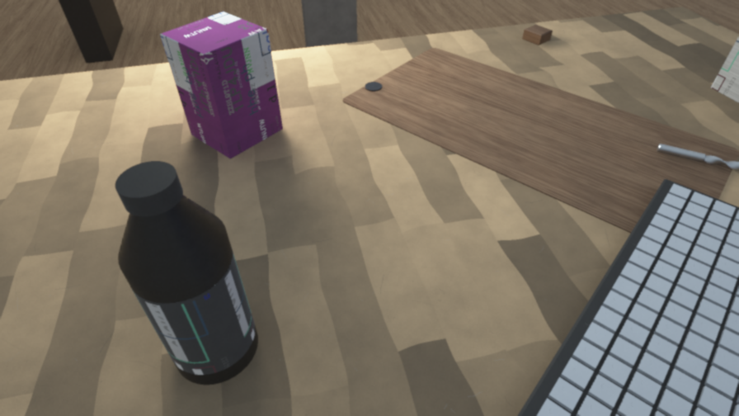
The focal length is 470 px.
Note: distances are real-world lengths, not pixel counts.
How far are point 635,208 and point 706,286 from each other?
10.8 centimetres

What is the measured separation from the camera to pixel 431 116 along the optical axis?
58.4cm

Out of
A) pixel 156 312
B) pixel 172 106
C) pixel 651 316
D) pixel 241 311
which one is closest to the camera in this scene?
pixel 156 312

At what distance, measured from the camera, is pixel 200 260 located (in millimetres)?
259

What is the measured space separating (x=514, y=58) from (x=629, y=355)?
0.505 m

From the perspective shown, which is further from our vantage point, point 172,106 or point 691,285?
point 172,106

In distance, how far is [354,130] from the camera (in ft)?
1.852

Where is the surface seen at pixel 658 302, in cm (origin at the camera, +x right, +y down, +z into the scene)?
(22.2, 7.2, 35.8)

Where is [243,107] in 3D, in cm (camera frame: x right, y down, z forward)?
(-13.6, -10.8, 50.5)

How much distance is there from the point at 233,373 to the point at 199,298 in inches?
3.56

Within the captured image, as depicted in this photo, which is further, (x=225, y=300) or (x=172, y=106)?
(x=172, y=106)

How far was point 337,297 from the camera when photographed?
38.5 centimetres

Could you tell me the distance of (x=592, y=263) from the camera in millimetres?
411

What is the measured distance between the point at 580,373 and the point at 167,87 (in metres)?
0.602

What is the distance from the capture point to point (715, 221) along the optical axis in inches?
16.64

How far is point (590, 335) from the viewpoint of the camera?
33.8cm

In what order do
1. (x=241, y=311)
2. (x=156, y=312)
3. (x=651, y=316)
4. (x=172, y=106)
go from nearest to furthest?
(x=156, y=312), (x=241, y=311), (x=651, y=316), (x=172, y=106)

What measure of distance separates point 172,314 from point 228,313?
0.113 ft

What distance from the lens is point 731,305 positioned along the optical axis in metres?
0.360

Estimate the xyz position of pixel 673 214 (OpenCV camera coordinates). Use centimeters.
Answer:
(28.0, 0.6, 43.0)

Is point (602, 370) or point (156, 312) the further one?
point (602, 370)

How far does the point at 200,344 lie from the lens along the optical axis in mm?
296

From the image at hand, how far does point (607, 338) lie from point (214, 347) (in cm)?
27.4
